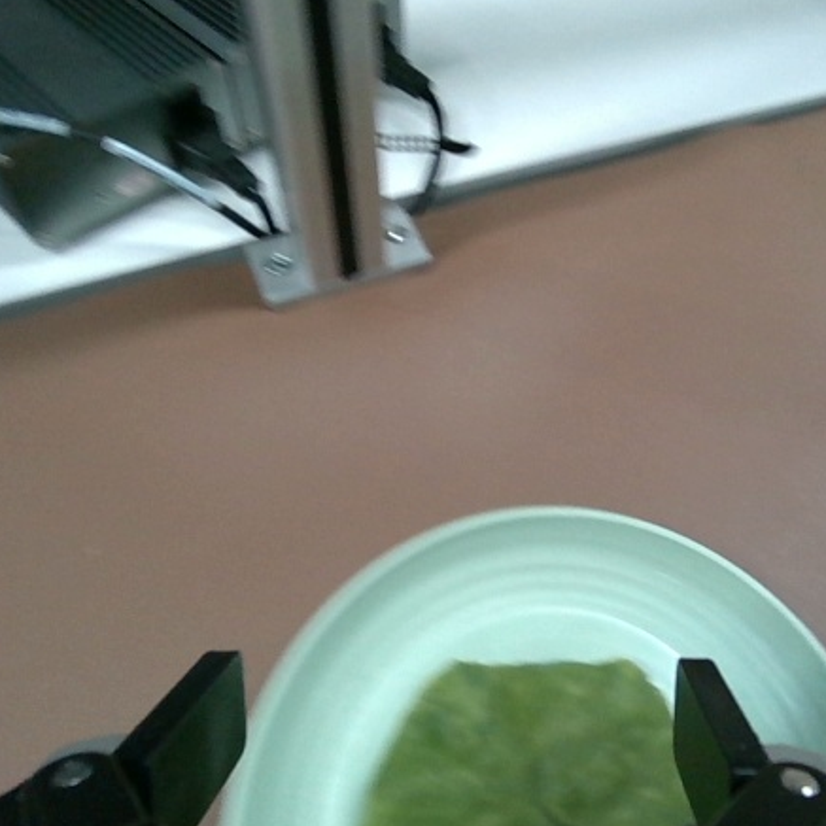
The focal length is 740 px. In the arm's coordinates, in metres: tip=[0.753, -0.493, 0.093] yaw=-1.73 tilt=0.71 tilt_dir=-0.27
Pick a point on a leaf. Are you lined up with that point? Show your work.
Leaf: pixel (528, 766)
Spot straight below the gripper: (452, 762)
Error right in the picture ≈ 0.024 m
Error up in the picture ≈ -0.002 m
Picture right, in the arm's axes = (cos(yaw), sin(yaw)) = (cos(-1.73), sin(-1.73)) = (-0.159, -0.987)
Picture up, in the arm's axes = (-sin(yaw), cos(yaw)) = (0.987, -0.159)
Move = error right × picture right + error up × picture up = 0.024 × (-0.159, -0.987) + (-0.002) × (0.987, -0.159) = (-0.006, -0.023) m
Target = tip + move = (0.753, -0.493) + (-0.006, -0.023) = (0.747, -0.516) m
Distance to move = √((-0.006)² + (-0.023)²) = 0.024 m
Lined up (within 0.02 m)? 0.024 ≥ 0.02, so no
